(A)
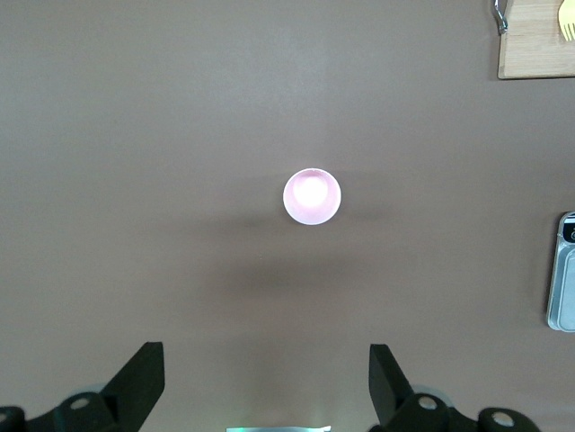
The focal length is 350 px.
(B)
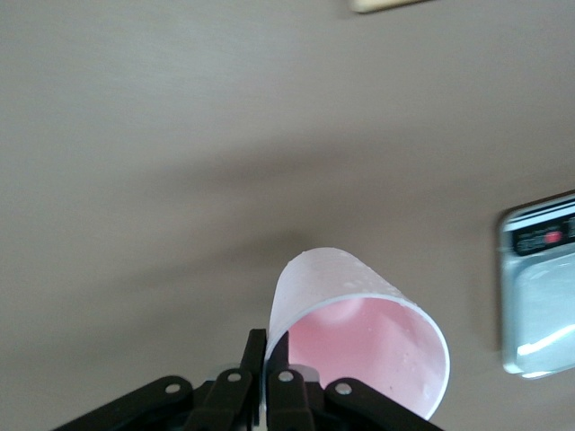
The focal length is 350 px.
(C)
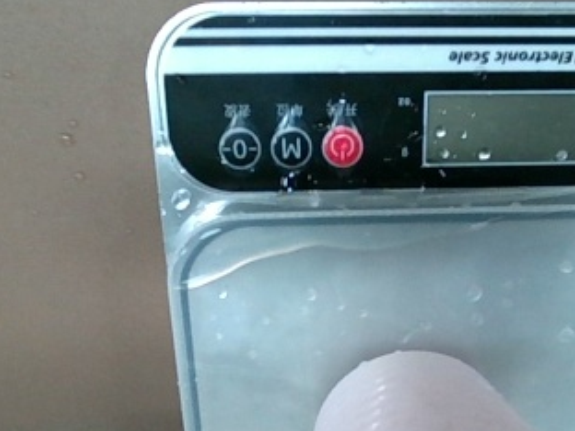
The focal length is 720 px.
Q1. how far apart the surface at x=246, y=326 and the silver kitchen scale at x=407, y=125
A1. Around 3.0 inches, point to point.

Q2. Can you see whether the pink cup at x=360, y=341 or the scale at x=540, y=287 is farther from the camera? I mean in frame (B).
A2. The farther one is the scale.

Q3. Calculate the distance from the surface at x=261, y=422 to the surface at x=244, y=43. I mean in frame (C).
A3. I get 4.4 inches.

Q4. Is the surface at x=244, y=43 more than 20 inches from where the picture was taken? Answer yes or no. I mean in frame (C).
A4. No.

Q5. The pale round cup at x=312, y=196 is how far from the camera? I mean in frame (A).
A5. It's 20.3 inches away.

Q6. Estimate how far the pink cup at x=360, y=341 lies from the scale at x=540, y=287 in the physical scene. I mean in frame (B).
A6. Roughly 10.3 inches in a straight line.

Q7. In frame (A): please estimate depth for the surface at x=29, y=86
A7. The surface at x=29, y=86 sits about 20.0 inches away.

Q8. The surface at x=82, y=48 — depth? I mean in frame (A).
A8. 19.6 inches or so.

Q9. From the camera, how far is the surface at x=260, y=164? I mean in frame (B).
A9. I'd estimate 11.9 inches.

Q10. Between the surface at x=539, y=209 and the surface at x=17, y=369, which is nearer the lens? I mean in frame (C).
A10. The closer one is the surface at x=539, y=209.

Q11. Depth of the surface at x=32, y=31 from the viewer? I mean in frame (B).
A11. It's roughly 9.8 inches from the lens.

